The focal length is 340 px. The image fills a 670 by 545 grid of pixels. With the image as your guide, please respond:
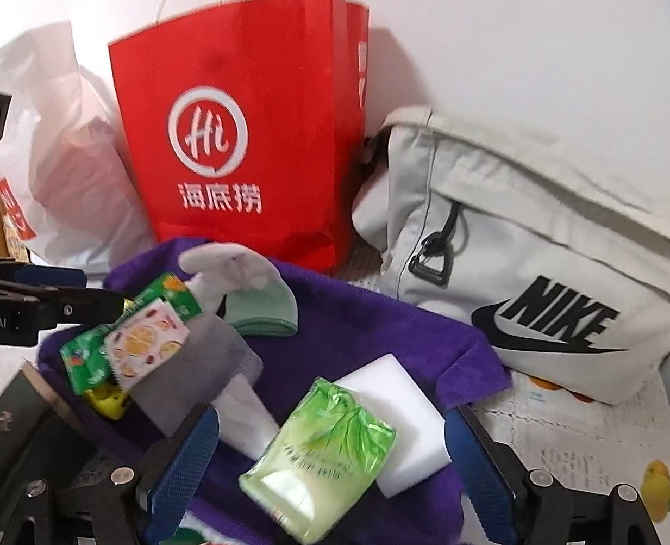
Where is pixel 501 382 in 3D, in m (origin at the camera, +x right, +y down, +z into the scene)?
(0.123, 0.077, 0.215)

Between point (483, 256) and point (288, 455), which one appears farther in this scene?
point (483, 256)

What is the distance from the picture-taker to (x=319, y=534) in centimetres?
12.2

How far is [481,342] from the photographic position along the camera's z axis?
236mm

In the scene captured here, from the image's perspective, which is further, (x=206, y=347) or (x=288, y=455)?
(x=206, y=347)

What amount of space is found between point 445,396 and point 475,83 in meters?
0.30

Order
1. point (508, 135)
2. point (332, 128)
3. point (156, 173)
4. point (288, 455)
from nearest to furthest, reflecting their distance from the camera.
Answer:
1. point (288, 455)
2. point (508, 135)
3. point (332, 128)
4. point (156, 173)

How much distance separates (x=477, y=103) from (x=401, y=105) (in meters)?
0.08

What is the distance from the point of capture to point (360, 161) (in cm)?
32.8

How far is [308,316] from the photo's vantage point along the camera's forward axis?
0.29 meters

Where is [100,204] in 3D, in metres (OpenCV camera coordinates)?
(-0.266, -0.088, 0.311)

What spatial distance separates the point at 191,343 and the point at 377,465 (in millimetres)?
148

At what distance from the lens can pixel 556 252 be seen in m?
0.20

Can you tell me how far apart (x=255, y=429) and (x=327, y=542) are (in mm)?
79

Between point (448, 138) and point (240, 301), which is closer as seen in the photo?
point (448, 138)

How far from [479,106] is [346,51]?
0.16 meters

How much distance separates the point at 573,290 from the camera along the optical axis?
195mm

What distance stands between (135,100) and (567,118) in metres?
0.44

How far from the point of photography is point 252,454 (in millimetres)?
174

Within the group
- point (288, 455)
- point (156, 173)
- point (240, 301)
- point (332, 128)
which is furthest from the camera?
point (156, 173)

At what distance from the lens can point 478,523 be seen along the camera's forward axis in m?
0.15

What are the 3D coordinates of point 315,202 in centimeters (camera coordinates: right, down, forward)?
(-1.7, -6.1, 28.4)

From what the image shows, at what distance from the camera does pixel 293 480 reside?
136 millimetres
